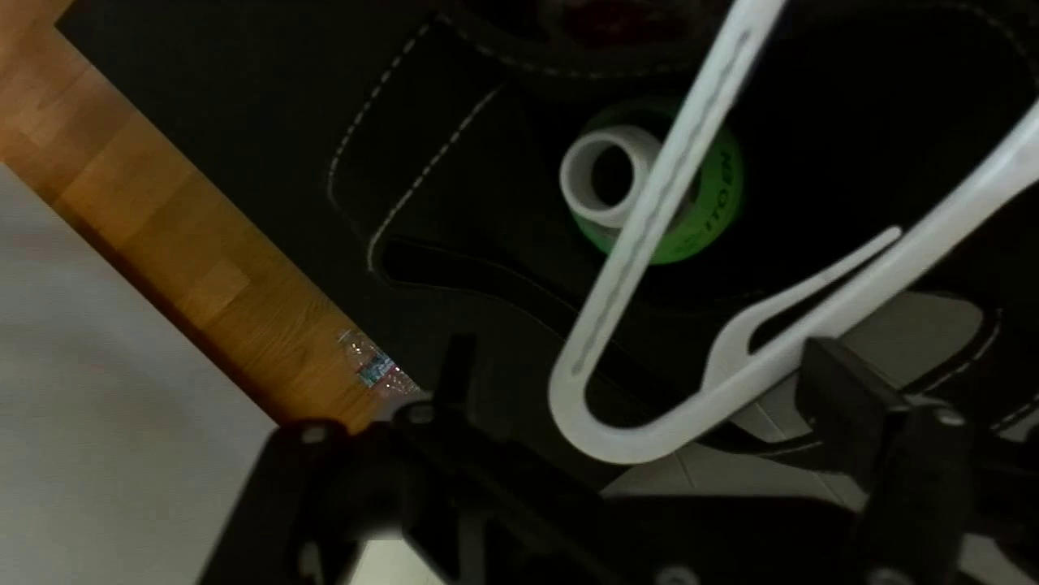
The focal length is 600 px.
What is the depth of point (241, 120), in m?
0.441
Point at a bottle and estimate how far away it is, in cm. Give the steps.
Position in the image: (380, 374)
Endpoints: (340, 335), (402, 395)
Size in pixels = sqrt((402 - 340)^2 + (395 - 335)^2) = 86 px
Real size ≈ 14.0 cm
Depth = focal length * real size / size in pixels = 600 * 14.0 / 86 = 97.7 cm
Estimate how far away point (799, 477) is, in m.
0.420
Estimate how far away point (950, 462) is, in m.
0.095
